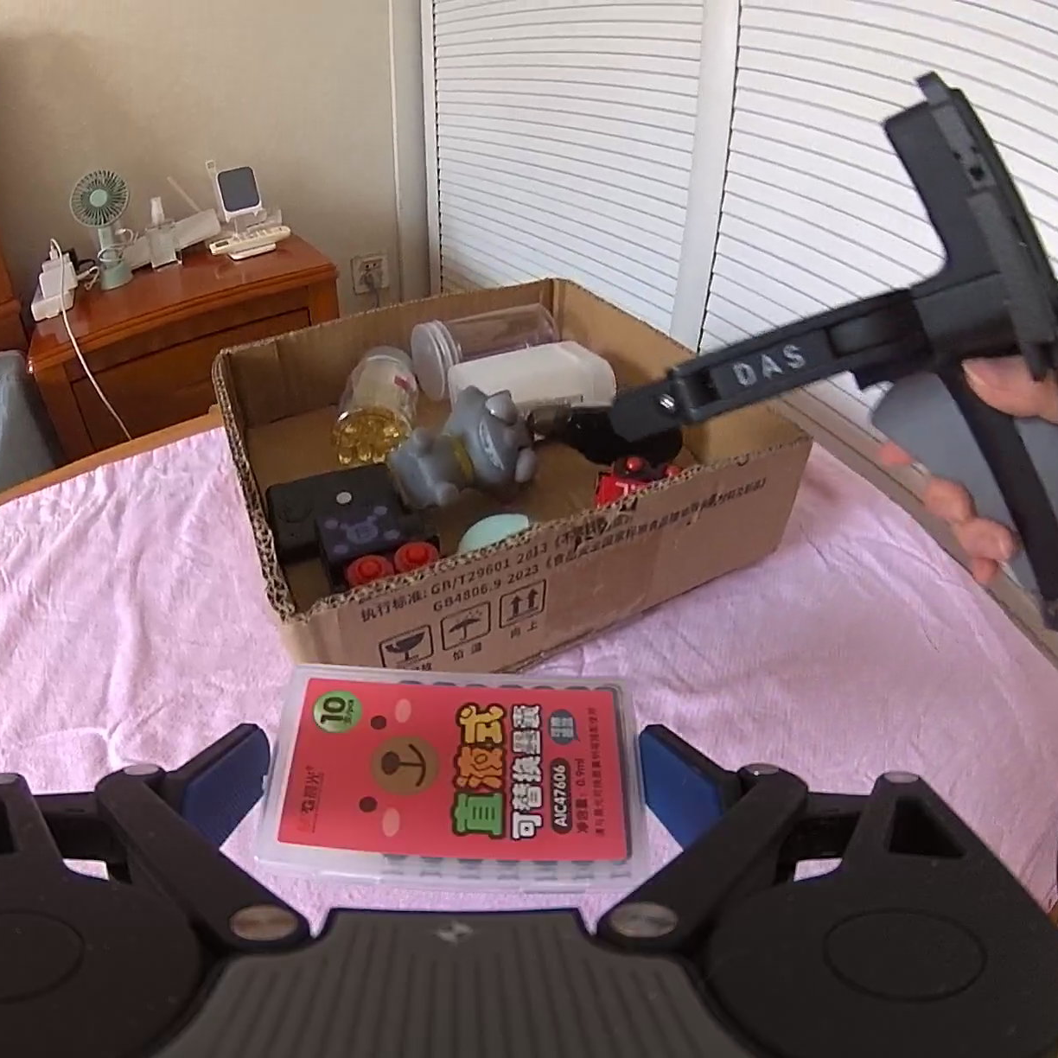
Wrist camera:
Input: How long is it, the red label (m)? Just the number.
Output: 0.07
Input: Need the farther of the white container at pixel (564, 372) and the cardboard box from the camera.
Output: white container
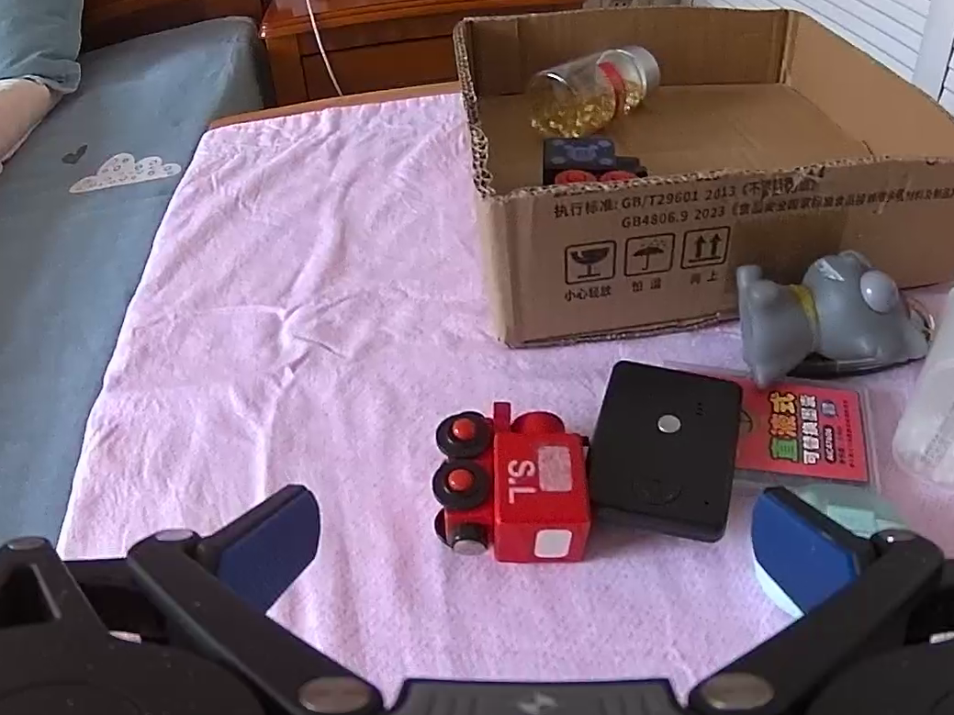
Input: Need the farther of the pink cloth at pixel (306, 321) and the grey elephant toy from the camera.
Output: pink cloth
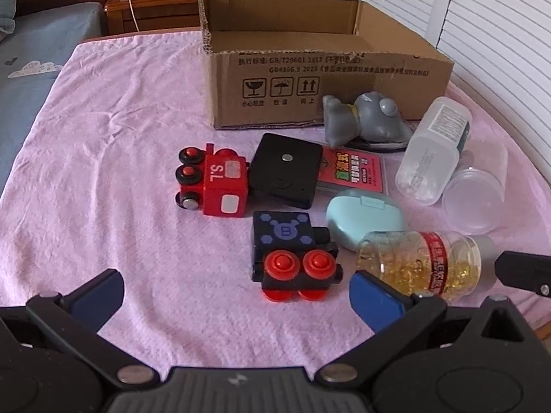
Input: Need the farther of the white bottle at pixel (435, 146) and the grey elephant toy from the camera.
Output: grey elephant toy
